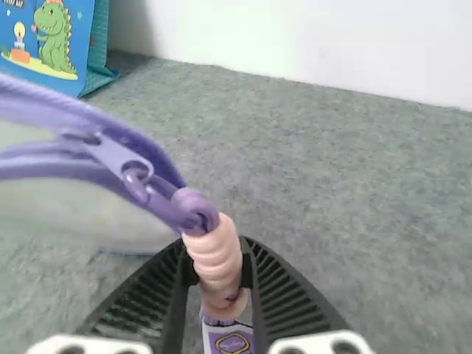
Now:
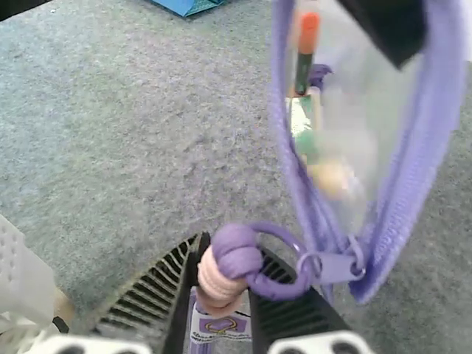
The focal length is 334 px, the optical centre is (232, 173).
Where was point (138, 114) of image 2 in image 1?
[32, 229]
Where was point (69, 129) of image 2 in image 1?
out of view
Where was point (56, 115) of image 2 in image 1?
out of view
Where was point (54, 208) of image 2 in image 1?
out of view
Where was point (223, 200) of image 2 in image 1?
hidden
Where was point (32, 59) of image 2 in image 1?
out of view
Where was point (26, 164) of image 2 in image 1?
out of view
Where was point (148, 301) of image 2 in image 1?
on the gripper
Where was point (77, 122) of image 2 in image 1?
out of view
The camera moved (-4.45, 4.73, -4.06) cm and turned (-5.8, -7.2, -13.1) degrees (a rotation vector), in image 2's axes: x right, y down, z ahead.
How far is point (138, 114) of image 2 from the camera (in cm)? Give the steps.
Same point in image 1: (32, 229)
Lens distortion: small
Without the rotation = (32, 229) rotated by (5.8, 7.2, 13.1) degrees = (83, 154)
Parallax in x = 83 - 138 = -55 px
Pixels from centre = 83 - 232 = -149 px
Depth = (focal length * move right - pixels from centre * move ahead) / parallax = (334 * (-4.45) - (-149) * (-4.06)) / (-55) = (-1486.3 - 604.94) / (-55) = -2091.24 / (-55) = 38.0 cm
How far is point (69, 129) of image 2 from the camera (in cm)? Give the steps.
Same point in image 1: out of view, so can't triangulate
Depth by eye: about 37.0 cm
